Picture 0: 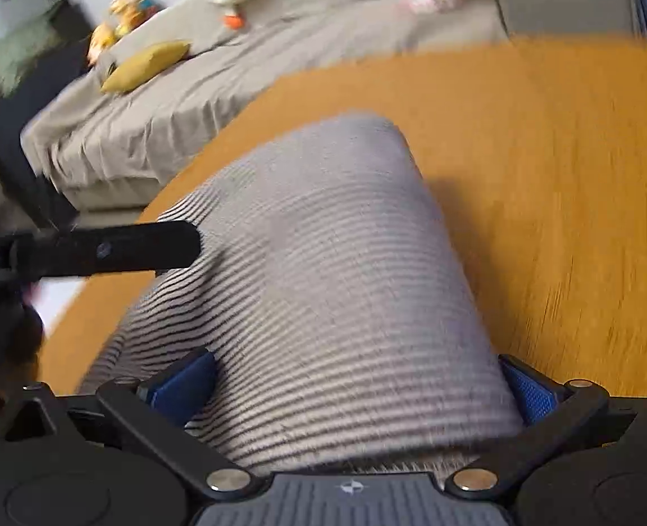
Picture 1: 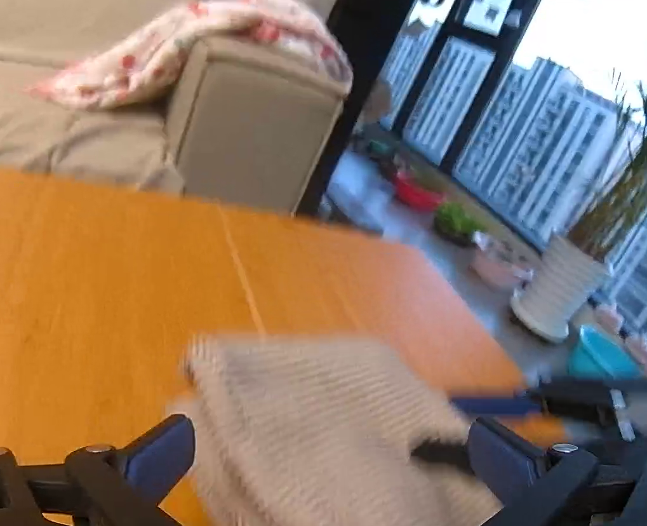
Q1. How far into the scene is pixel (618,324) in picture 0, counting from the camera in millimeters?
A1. 141 mm

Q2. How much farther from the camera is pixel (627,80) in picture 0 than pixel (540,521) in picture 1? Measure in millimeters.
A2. 184 mm

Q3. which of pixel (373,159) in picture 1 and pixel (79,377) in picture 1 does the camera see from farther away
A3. Pixel (373,159) in picture 1

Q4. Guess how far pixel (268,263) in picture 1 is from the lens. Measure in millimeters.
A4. 406 mm

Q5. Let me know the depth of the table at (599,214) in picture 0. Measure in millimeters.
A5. 182 mm

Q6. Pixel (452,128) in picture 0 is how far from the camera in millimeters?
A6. 287 mm

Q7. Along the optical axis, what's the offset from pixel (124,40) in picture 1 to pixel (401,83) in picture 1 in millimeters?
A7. 2752 mm

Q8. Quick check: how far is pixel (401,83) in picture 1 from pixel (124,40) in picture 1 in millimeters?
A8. 3077 mm

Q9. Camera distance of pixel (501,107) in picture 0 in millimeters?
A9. 283 mm

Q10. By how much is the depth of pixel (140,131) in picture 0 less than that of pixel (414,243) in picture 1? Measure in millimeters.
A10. 1058 mm

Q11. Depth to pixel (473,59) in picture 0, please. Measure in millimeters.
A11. 360 mm

